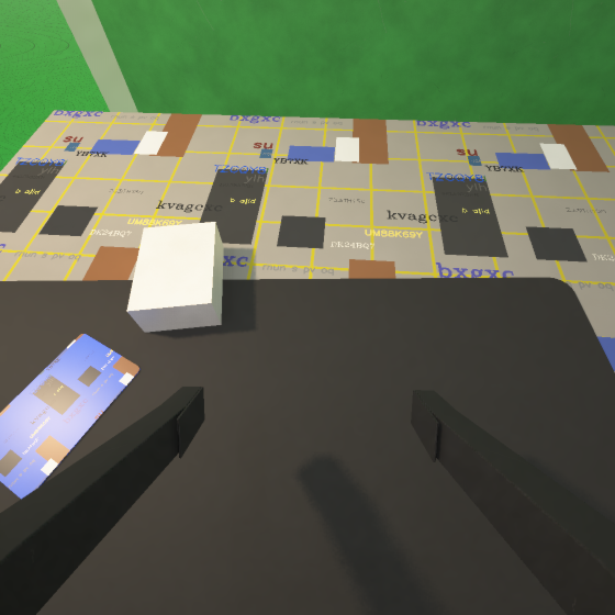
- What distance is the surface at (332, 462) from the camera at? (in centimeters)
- 19.4cm
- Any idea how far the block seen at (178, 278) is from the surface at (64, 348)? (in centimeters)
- 9.0cm
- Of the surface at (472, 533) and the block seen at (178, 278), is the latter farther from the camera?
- Yes
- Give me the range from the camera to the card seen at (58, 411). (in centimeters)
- 21.1cm
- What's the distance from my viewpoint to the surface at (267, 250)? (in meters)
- 0.279m
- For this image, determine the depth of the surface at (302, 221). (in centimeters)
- 29.6cm
